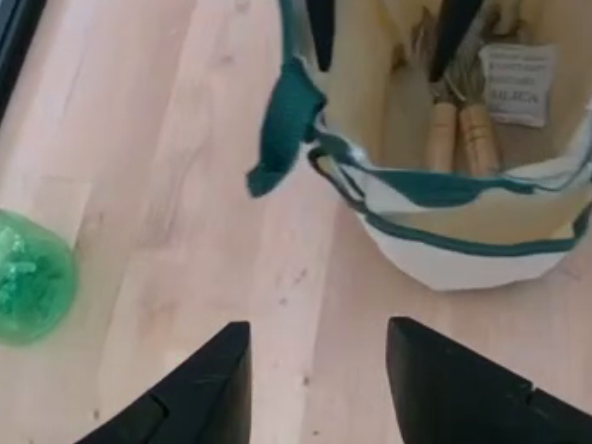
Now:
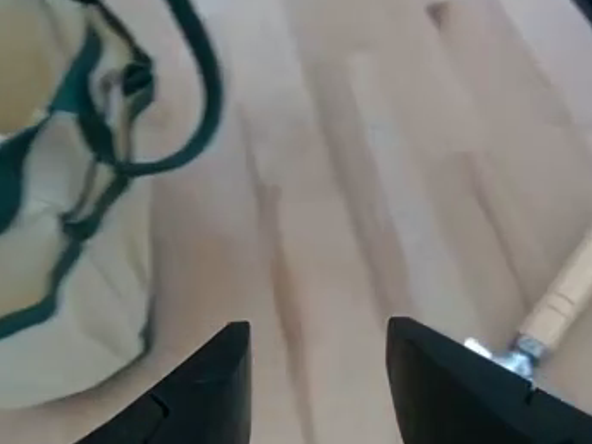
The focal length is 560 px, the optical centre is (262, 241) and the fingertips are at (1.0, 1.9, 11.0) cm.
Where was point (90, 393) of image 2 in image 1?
[479, 294]
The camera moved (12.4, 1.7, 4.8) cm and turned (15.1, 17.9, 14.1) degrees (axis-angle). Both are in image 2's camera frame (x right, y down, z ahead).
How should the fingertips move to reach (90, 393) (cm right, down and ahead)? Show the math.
In image 1: (479, 294)
Lens distortion: small
With the camera's turn undone = (479, 294) rotated by (-15.1, -17.9, -14.1) degrees = (325, 407)
Parallax in x = 325 - 90 = 235 px
Pixels from centre = 325 - 262 = 63 px
Depth = (focal length * move right - pixels from centre * move ahead) / parallax = (560 * 12.4 - 63 * 4.8) / 235 = (6944 - 302.4) / 235 = 6641.6 / 235 = 28.3 cm
Right of the camera = (x - centre x) * depth / focal length = (90 - 262) * 28.3 / 560 = -8.7 cm
Down from the camera = (y - centre y) * depth / focal length = (393 - 241) * 28.3 / 560 = 7.7 cm
From the fingertips = (right, down, depth) - fingertips = (-8.7, 7.7, 28.3) - (1.0, 1.9, 11.0) = (-9.7, 5.8, 17.3) cm
Between the fingers? no
